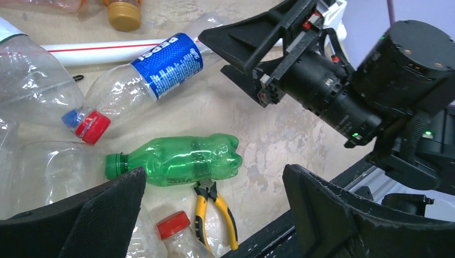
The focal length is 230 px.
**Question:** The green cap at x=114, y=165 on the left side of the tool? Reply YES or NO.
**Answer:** YES

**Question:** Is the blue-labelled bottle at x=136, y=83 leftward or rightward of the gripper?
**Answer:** left

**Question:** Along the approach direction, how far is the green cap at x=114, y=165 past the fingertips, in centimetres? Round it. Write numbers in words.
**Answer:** six centimetres

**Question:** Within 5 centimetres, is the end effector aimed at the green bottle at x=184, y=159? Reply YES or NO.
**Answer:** NO

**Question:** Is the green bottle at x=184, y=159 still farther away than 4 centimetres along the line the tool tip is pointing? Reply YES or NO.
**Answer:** YES

